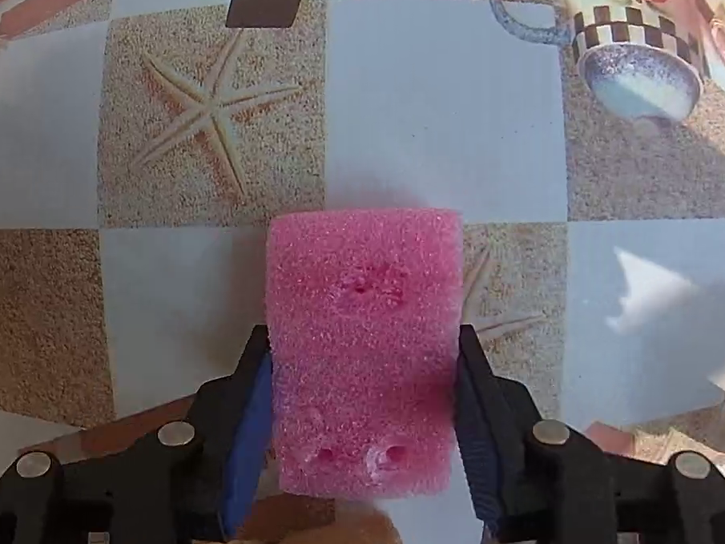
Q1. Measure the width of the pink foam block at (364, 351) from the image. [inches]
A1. About 1.6 inches, judging by the image.

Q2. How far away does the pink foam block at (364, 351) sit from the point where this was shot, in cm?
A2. About 10.5 centimeters from the camera.

